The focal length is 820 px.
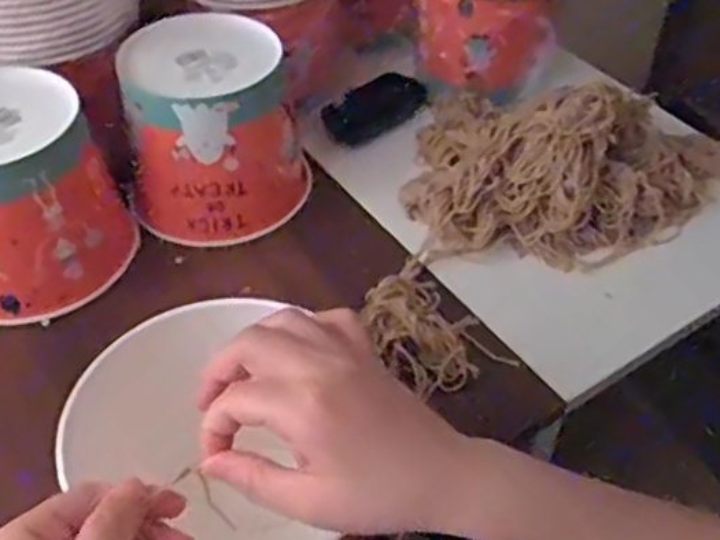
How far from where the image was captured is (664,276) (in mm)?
700

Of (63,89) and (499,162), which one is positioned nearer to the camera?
(63,89)

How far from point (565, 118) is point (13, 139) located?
1.441ft

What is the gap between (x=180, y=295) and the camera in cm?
67.2

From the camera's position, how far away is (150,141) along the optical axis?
671 millimetres

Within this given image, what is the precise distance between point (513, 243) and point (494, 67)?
0.685 feet

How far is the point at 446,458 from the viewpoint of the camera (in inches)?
13.37

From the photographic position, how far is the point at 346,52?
86.2cm

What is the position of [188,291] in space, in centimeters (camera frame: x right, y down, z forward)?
(-14.0, 1.7, 67.5)

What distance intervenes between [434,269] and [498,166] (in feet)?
0.347

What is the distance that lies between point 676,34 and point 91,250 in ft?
1.964

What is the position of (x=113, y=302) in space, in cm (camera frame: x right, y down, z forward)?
(-19.8, 2.6, 66.2)

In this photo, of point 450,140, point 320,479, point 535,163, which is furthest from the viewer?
point 450,140

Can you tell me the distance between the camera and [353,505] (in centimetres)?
33.0

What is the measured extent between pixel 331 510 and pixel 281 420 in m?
0.043

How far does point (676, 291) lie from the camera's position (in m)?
0.692

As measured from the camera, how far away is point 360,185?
78.9 cm

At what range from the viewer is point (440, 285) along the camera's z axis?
687mm

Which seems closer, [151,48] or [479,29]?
[151,48]

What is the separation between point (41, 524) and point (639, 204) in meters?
0.570

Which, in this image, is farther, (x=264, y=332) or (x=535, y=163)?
(x=535, y=163)

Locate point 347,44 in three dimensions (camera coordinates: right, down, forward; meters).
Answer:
(-0.013, -0.237, 0.859)

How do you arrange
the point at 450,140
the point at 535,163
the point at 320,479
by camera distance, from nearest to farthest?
the point at 320,479 → the point at 535,163 → the point at 450,140
